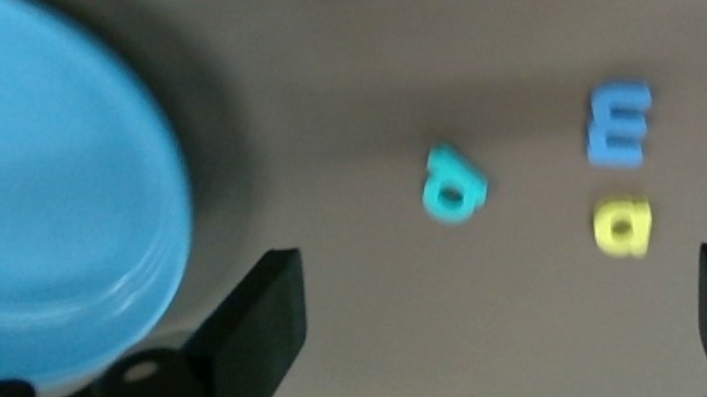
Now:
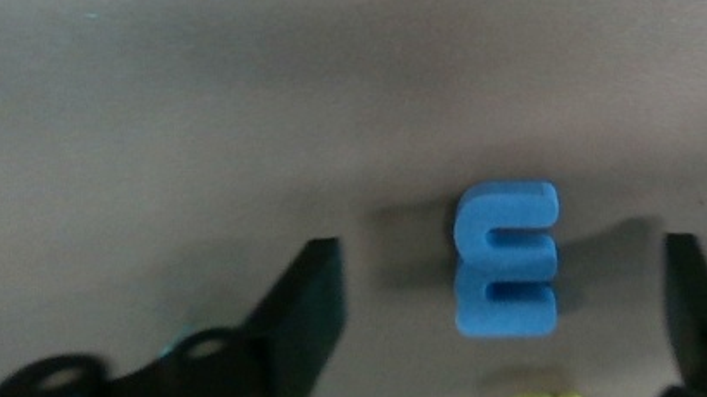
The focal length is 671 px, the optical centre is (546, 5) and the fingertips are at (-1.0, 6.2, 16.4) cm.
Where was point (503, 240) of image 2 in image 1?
[617, 116]
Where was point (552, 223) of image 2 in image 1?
[647, 107]
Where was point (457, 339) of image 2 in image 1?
[584, 166]
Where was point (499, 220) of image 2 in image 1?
[615, 104]
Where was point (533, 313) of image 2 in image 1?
[630, 155]
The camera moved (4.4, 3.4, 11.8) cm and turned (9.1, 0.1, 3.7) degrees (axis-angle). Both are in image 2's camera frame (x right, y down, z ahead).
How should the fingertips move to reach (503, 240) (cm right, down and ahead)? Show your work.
Match in image 1: (617, 116)
Lens distortion: small
Corrected for the turn = (617, 116) rotated by (-9.1, -0.1, -3.7) degrees = (629, 224)
Shift in x = 629 - 503 = 126 px
Pixels from centre = 629 - 546 = 83 px
Depth = (focal length * move right - pixels from centre * move ahead) / shift = (671 * 4.4 - 83 * 11.8) / 126 = (2952.4 - 979.4) / 126 = 1973 / 126 = 15.7 cm
Right of the camera = (x - centre x) * depth / focal length = (503 - 546) * 15.7 / 671 = -1.0 cm
Down from the camera = (y - centre y) * depth / focal length = (240 - 5) * 15.7 / 671 = 5.5 cm
From the fingertips = (right, down, depth) - fingertips = (-1.0, 5.5, 15.7) - (-1.0, 6.2, 16.4) = (0.0, -0.7, -0.7) cm
Between the fingers? yes
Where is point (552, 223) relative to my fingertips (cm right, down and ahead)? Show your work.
Match in image 1: (647, 107)
Lens distortion: small
Corrected for the turn = (647, 107) rotated by (-9.1, -0.1, -3.7) degrees = (660, 212)
Shift in x = 660 - 552 = 108 px
Pixels from centre = 660 - 546 = 114 px
Depth = (focal length * move right - pixels from centre * move ahead) / shift = (671 * 4.4 - 114 * 11.8) / 108 = (2952.4 - 1345.2) / 108 = 1607.2 / 108 = 14.9 cm
Right of the camera = (x - centre x) * depth / focal length = (552 - 546) * 14.9 / 671 = 0.1 cm
Down from the camera = (y - centre y) * depth / focal length = (223 - 5) * 14.9 / 671 = 4.8 cm
From the fingertips = (right, down, depth) - fingertips = (0.1, 4.8, 14.9) - (-1.0, 6.2, 16.4) = (1.1, -1.4, -1.5) cm
Between the fingers? maybe
